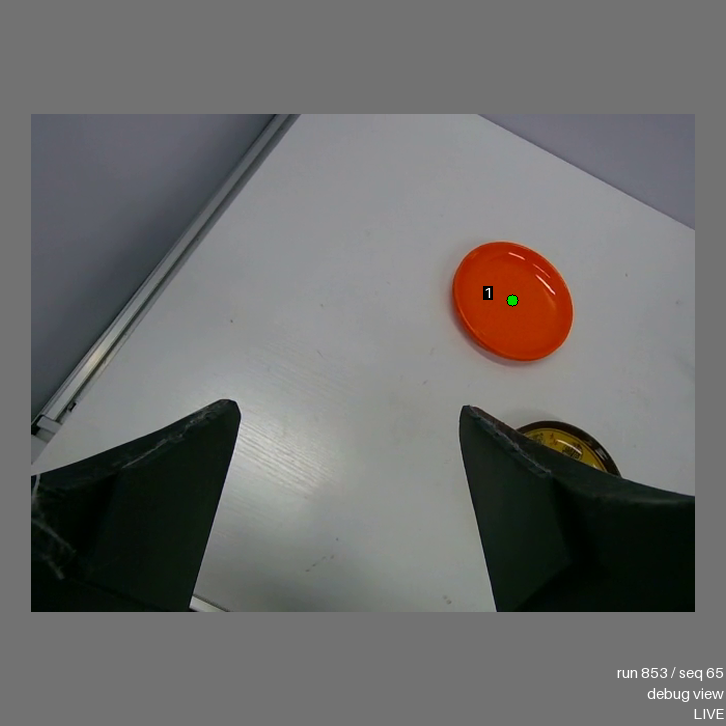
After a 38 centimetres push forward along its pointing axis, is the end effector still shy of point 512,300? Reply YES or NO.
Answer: NO
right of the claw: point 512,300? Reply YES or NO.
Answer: YES
